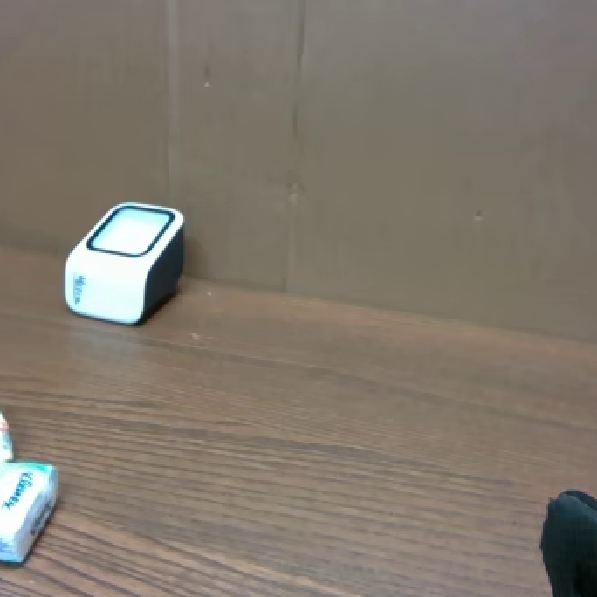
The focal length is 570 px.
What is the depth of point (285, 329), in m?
0.569
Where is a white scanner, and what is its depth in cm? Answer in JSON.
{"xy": [124, 262], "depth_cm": 54.5}
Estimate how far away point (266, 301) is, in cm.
62.9
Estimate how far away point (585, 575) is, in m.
0.083
